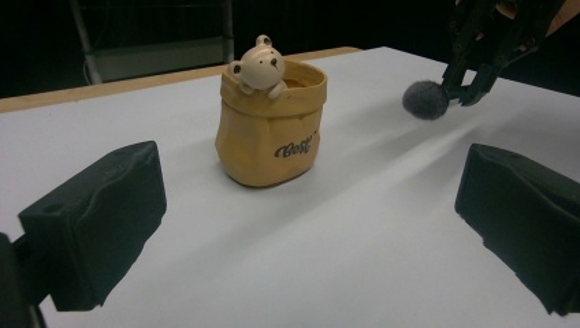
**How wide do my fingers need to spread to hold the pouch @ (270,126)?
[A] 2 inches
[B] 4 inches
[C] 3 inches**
[C]

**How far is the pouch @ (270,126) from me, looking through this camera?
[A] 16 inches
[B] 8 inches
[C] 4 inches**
[B]

